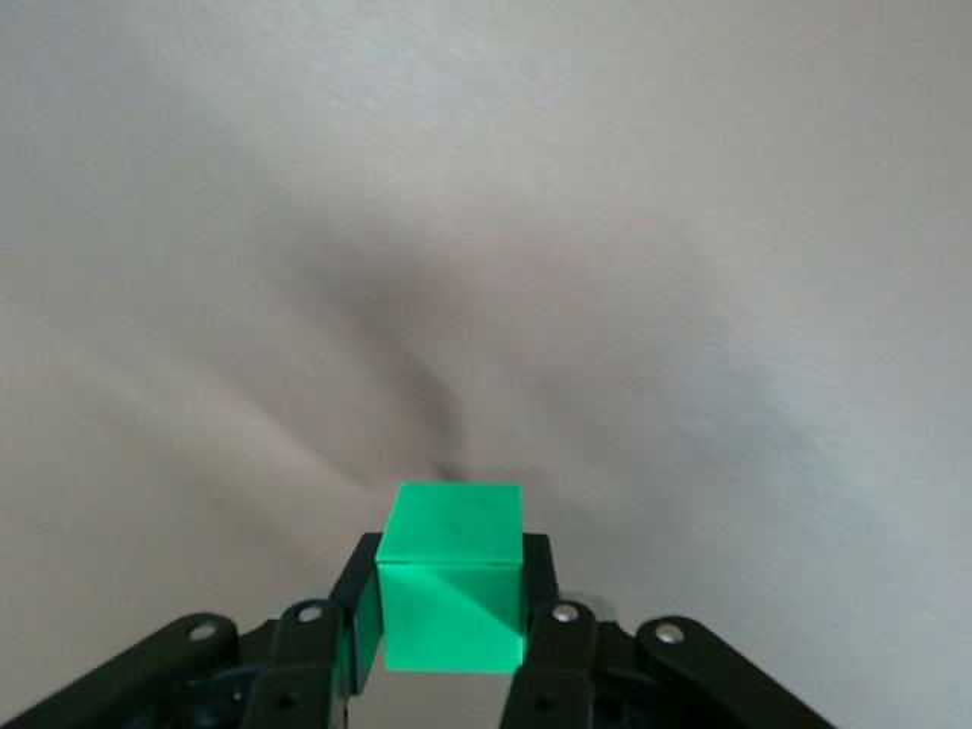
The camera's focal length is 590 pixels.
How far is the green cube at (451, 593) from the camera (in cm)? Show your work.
Physical span ≈ 4.6 cm
Opposite edges: (451, 483), (451, 672)
Span in the image = 672 - 483 = 189 px
Depth = focal length * physical span / span in the image = 590 * 4.6 / 189 = 14.4 cm
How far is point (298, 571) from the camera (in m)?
0.220
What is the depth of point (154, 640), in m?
0.108
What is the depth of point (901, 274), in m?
0.180
